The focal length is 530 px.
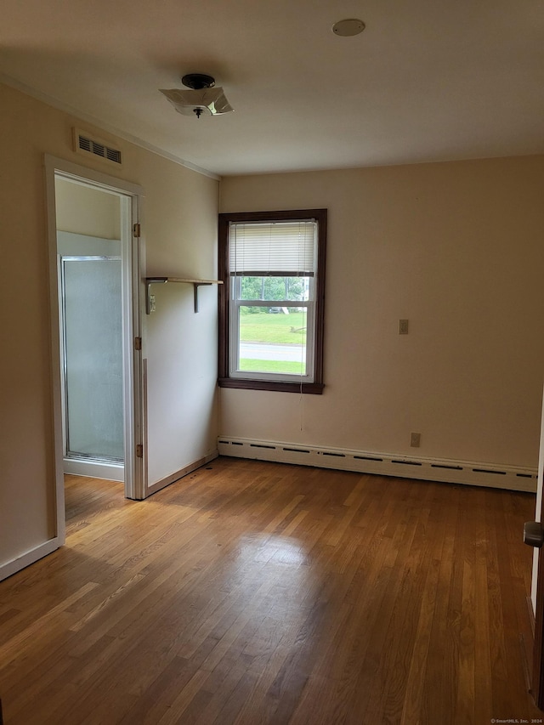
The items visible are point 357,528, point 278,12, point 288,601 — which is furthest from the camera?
point 357,528

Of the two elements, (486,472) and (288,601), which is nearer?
(288,601)

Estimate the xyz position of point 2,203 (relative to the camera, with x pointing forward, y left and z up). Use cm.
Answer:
(254, 130, 77)

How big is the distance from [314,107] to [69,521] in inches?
115

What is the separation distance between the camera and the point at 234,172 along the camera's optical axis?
448cm

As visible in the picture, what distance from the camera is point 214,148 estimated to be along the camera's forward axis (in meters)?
3.72

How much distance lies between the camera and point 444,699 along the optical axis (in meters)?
1.89

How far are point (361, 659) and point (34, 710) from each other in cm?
122

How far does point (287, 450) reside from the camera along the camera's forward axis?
4.70m

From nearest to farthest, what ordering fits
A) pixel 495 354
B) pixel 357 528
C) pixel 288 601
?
1. pixel 288 601
2. pixel 357 528
3. pixel 495 354

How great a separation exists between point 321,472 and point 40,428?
2.42 metres

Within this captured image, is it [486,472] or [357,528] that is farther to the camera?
[486,472]

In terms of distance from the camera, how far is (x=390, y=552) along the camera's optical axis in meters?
3.02

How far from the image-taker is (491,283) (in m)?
3.98

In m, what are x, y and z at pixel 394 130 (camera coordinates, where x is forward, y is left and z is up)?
(3.28, -0.77, 1.45)

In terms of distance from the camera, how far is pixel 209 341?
183 inches

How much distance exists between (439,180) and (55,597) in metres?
3.76

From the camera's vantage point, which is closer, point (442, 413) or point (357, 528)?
point (357, 528)

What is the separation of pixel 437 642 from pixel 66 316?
3532 mm

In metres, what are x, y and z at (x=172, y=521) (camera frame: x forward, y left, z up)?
(3.41, 0.64, -1.03)

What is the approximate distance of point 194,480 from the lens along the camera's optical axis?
422cm

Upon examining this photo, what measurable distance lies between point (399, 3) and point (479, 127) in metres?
1.59

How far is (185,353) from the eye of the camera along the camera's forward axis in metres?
4.26
